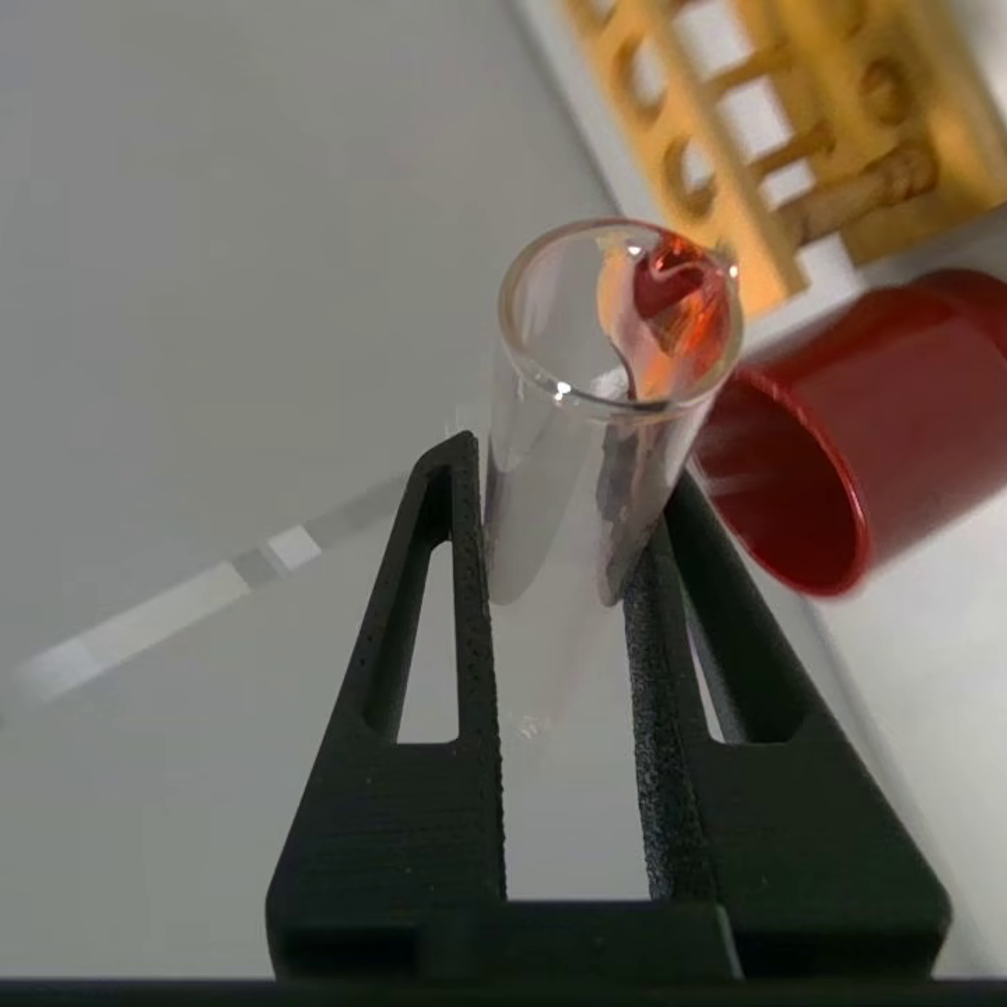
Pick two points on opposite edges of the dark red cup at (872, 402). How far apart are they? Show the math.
Actual size: about 6.8 cm
Endpoints: (821, 325), (951, 519)
Apparent size = sqrt((951 - 821)^2 + (519 - 325)^2) = 234 px
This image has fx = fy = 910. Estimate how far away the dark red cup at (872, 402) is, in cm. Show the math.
Depth = focal length * actual size / apparent size = 910 * 6.8 / 234 = 26.4 cm
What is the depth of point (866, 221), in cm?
29.2
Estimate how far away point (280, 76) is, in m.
0.425
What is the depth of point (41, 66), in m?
0.400
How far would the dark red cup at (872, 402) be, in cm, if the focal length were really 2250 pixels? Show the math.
Depth = focal length * actual size / apparent size = 2250 * 6.8 / 234 = 65.4 cm
